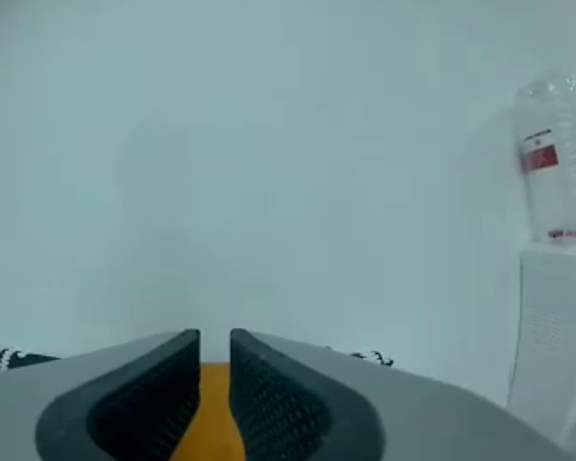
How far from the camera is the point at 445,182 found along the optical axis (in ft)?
2.402

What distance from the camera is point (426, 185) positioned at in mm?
725

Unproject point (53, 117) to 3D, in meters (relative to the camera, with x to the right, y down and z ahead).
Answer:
(-0.763, -0.375, 0.601)

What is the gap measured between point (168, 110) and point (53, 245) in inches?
21.97

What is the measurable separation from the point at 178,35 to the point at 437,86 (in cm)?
82.2

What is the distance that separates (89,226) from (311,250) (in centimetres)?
63.3

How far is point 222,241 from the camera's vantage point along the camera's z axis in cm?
66.5

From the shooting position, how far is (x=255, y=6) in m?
0.677

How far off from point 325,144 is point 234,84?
0.305 m

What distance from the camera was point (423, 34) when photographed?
2.413ft

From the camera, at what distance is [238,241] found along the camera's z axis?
67.0 centimetres

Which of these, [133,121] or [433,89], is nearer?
[133,121]

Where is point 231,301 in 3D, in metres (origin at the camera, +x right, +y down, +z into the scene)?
(-0.142, 0.186, 0.667)

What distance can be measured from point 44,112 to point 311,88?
0.896 metres

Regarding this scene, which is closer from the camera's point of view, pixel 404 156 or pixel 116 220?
pixel 116 220

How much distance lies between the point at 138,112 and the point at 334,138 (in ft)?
1.862

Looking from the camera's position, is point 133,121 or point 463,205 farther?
point 463,205

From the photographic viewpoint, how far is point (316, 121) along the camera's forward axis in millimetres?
693

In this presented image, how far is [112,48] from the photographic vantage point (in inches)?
24.56

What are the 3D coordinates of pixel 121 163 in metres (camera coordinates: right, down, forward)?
(-0.469, -0.191, 0.633)

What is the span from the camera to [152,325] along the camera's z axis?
0.643 metres
